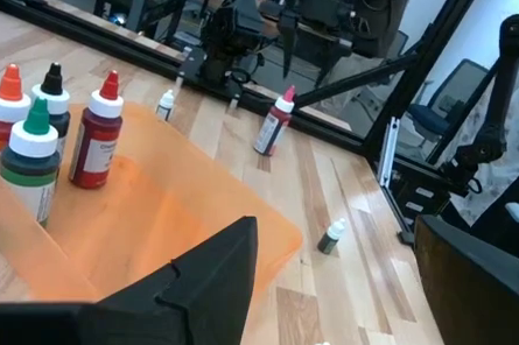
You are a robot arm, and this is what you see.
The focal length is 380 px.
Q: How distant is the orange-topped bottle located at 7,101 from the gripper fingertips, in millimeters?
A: 295 mm
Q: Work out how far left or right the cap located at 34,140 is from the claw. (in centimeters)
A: left 19.9 cm
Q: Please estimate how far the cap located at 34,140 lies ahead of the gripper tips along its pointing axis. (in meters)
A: 0.155 m
